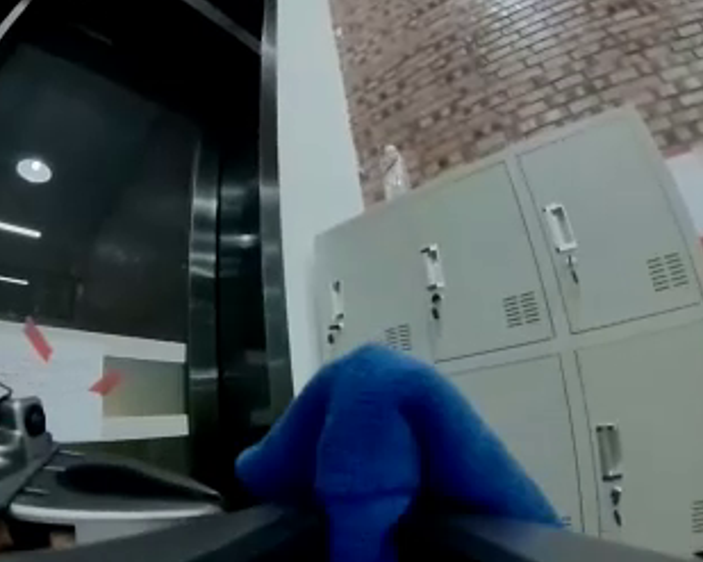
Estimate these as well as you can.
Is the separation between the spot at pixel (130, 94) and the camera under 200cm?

yes

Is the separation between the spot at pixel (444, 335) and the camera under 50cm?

no

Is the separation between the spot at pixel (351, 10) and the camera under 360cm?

yes

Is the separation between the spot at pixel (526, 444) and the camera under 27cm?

no

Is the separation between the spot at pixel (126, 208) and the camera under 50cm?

no

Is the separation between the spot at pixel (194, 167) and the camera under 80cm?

no

